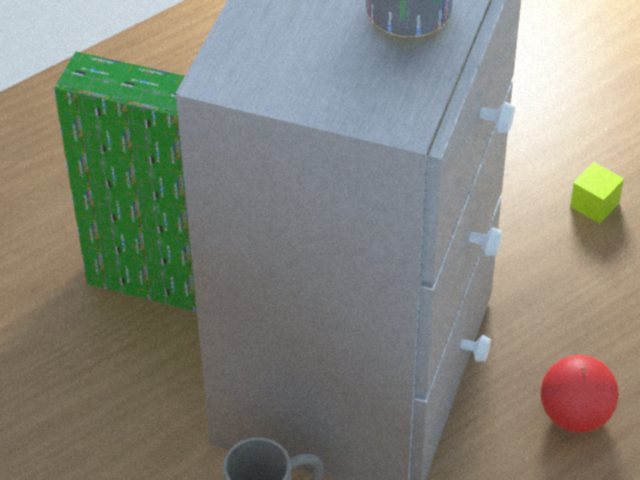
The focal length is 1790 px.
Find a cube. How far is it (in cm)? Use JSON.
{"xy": [596, 192], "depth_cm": 204.1}
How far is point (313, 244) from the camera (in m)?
1.567
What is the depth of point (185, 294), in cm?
196.7
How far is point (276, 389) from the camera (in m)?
1.753
